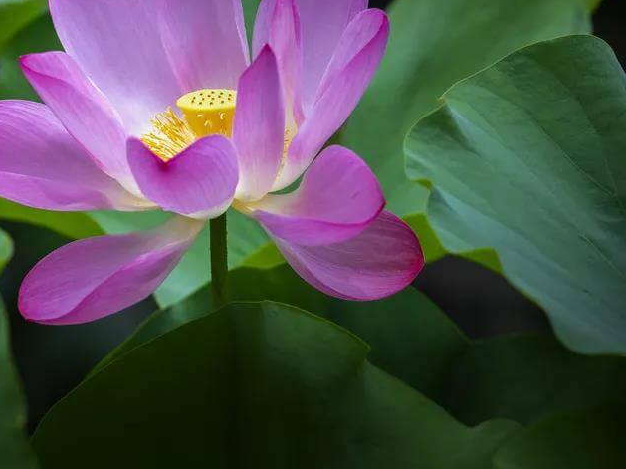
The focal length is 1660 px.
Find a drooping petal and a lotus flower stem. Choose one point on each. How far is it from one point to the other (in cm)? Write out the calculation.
Drooping petal: pixel (25, 158), depth ≈ 71.8 cm
Lotus flower stem: pixel (219, 261), depth ≈ 74.5 cm
Gap in the image plane ≈ 9.6 cm
Depth gap = 74.5 − 71.8 = 2.7 cm
Total distance = √(gap in the image plane² + depth gap²) = √(9.6² + 2.7²) = 10.0 cm
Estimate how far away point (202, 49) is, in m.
0.789
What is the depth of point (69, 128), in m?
0.704
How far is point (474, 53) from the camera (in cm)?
110.6
